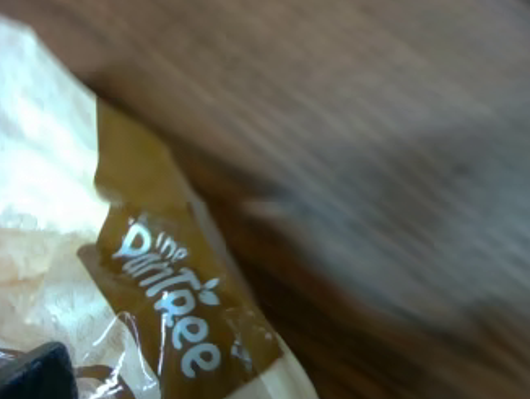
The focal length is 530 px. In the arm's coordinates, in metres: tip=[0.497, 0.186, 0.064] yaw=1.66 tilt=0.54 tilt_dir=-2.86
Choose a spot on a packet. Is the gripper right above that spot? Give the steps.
Packet: at (82, 263)
Going straight down, the gripper lands at: (349, 317)
Error right in the image ≈ -0.070 m
Error up in the image ≈ 0.016 m
Image right, in the arm's axes = (cos(yaw), sin(yaw)) = (cos(1.66), sin(1.66)) = (-0.089, 0.996)
Image up, in the arm's axes = (-sin(yaw), cos(yaw)) = (-0.996, -0.089)
Move = error right × image right + error up × image up = -0.070 × (-0.089, 0.996) + 0.016 × (-0.996, -0.089) = (-0.010, -0.071) m
Target = tip + move = (0.497, 0.186) + (-0.010, -0.071) = (0.487, 0.115) m
Length of the move = √((-0.010)² + (-0.071)²) = 0.072 m
Lined up (within 0.02 m)? 0.072 ≥ 0.02, so no
